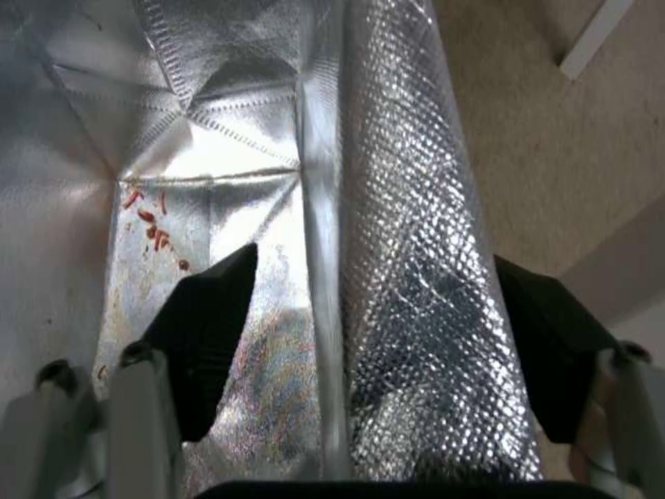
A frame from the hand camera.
* **depth at pixel (470,125):** 0.443 m.
* **depth reading for pixel (546,199):** 0.411 m.
* **pixel (546,236) observed depth:** 0.387 m.
* **depth at pixel (560,208):** 0.409 m.
